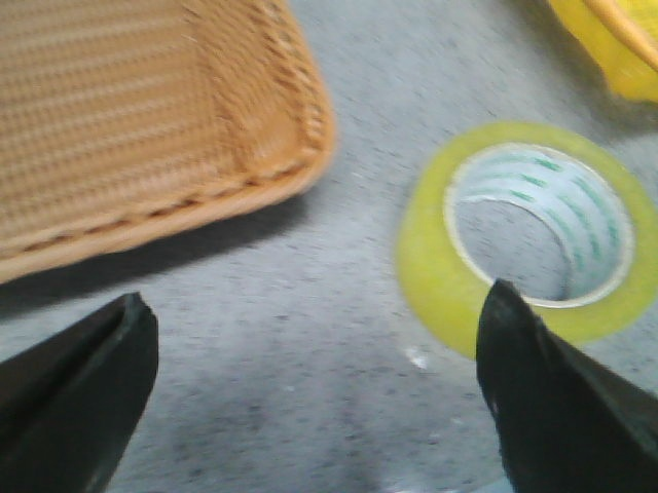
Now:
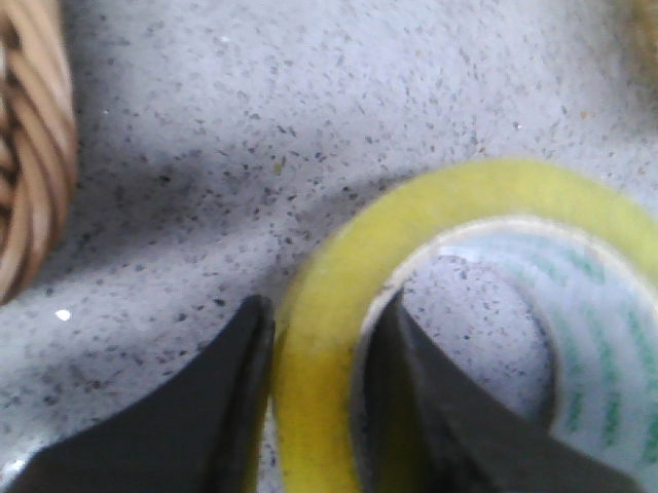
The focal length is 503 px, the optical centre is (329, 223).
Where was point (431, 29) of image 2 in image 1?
[468, 101]
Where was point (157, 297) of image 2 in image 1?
[340, 234]
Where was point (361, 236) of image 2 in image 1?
[448, 167]
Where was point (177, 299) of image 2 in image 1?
[350, 235]
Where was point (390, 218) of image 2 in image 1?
[460, 158]
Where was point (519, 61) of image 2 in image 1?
[522, 111]
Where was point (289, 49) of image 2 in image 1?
[392, 117]
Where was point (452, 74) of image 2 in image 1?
[484, 121]
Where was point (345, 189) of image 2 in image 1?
hidden
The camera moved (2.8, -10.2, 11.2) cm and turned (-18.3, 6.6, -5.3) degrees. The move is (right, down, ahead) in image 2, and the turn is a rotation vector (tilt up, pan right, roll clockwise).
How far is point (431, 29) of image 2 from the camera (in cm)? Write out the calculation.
Same point in image 1: (468, 101)
Lens distortion: small
With the camera's turn undone = (468, 101) rotated by (18.3, -6.6, 5.3) degrees = (441, -71)
Shift in y = -71 - 29 = -100 px
Pixels from centre = -71 - 223 = -294 px
Depth = (focal length * move down - pixels from centre * move ahead) / shift = (503 * (-10.2) - (-294) * 11.2) / (-100) = (-5130.6 - (-3292.8)) / (-100) = -1837.8 / (-100) = 18.4 cm
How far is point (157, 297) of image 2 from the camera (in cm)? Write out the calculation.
Same point in image 1: (340, 234)
Lens distortion: small
With the camera's turn undone = (340, 234) rotated by (18.3, -6.6, 5.3) degrees = (287, 67)
Shift in y = 67 - 297 = -230 px
Pixels from centre = 67 - 223 = -156 px
Depth = (focal length * move down - pixels from centre * move ahead) / shift = (503 * (-10.2) - (-156) * 11.2) / (-230) = (-5130.6 - (-1747.2)) / (-230) = -3383.4 / (-230) = 14.7 cm
